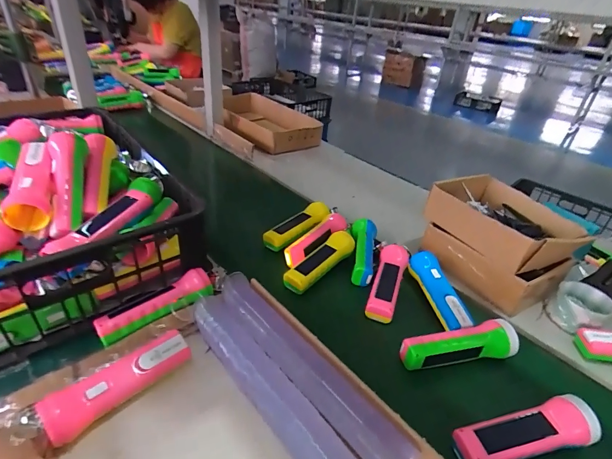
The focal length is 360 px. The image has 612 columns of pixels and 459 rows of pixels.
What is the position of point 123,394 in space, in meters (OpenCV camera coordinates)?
(-0.206, 0.187, 0.404)

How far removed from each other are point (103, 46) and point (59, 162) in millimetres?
2126

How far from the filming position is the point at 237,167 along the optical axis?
1.111 m

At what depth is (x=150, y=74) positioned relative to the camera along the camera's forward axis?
1.784 metres

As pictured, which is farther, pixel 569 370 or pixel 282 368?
pixel 569 370

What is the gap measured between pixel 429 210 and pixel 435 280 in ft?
0.495

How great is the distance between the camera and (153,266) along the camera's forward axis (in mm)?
523

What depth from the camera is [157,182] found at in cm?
63.2

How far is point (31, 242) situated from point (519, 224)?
2.556ft

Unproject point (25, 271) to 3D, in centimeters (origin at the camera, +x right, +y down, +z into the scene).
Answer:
(-31.9, 4.8, 40.6)

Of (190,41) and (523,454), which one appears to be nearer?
(523,454)

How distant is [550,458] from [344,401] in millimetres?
245

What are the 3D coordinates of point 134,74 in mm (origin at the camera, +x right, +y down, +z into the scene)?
(-884, -797, 1841)

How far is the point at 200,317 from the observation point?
1.657 ft

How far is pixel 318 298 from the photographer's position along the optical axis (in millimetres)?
652

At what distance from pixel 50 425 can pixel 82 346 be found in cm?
14.4

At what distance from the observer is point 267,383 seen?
42.4cm

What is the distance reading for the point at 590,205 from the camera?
4.340 feet

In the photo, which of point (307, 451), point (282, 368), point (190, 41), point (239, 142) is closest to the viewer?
point (307, 451)

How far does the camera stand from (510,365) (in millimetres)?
547

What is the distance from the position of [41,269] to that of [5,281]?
0.037 metres

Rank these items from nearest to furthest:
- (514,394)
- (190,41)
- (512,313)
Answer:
1. (514,394)
2. (512,313)
3. (190,41)

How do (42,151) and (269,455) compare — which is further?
(42,151)
